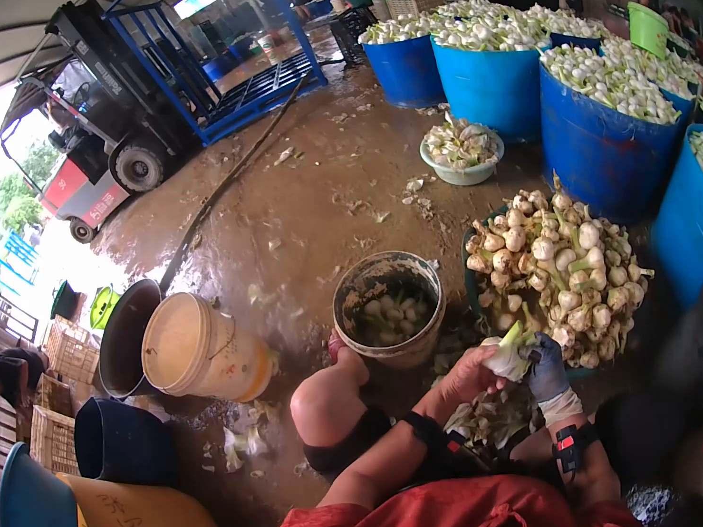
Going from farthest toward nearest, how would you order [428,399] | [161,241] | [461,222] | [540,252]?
[161,241]
[461,222]
[540,252]
[428,399]

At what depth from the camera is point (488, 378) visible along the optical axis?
1.379ft

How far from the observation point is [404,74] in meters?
1.299

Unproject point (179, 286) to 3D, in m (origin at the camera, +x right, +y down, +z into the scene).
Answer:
(-0.861, 0.115, 1.279)

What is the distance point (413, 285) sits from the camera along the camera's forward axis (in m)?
0.784

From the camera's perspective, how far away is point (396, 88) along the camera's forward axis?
1.420 metres

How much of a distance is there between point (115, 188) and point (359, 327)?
2.624 m

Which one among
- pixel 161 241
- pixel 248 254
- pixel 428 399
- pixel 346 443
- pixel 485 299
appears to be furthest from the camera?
pixel 161 241

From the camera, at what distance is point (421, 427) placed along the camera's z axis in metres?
0.368

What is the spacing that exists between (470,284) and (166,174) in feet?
8.248

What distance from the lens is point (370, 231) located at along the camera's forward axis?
107.5cm

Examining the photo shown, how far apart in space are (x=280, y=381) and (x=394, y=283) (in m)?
0.469

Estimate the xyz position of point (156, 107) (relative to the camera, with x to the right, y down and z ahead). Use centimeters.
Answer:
(-155.3, -127.1, 170.4)

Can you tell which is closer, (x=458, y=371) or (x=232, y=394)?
(x=458, y=371)

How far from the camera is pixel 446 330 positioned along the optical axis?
0.791m

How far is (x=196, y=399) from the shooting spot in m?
0.922

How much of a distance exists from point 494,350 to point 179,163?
2.573 metres

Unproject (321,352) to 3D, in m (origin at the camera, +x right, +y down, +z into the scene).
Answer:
(-0.093, 0.279, 0.876)

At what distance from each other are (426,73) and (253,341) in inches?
59.98

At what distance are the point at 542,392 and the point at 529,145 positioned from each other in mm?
1068

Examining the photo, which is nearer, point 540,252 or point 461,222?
point 540,252

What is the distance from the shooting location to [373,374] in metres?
0.774

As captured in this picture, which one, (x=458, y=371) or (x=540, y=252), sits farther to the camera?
(x=540, y=252)
